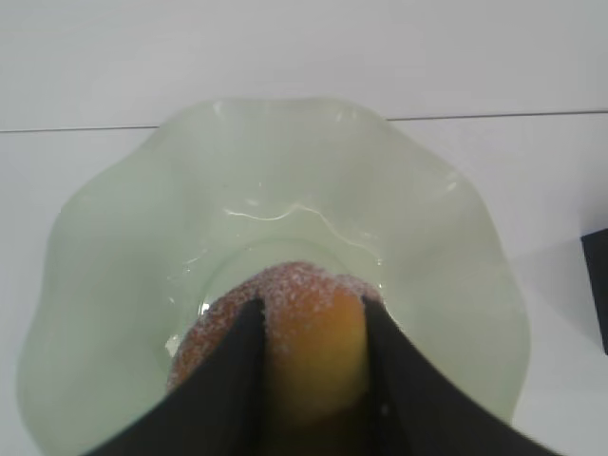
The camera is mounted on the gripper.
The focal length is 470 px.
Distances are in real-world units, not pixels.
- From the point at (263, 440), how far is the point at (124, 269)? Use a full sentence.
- The straight-line distance between the point at (263, 440) and the point at (124, 269) is 14.7 cm.
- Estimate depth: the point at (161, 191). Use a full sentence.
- From the viewpoint of this photo, the point at (161, 191) is 22.4 cm away.
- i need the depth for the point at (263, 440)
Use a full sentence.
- The point at (263, 440) lies at roughly 9.4 cm from the camera.
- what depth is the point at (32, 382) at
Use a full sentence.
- The camera sees the point at (32, 382) at a depth of 18.6 cm.
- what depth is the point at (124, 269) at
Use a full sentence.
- Measured from the camera, the point at (124, 269) is 21.9 cm away.
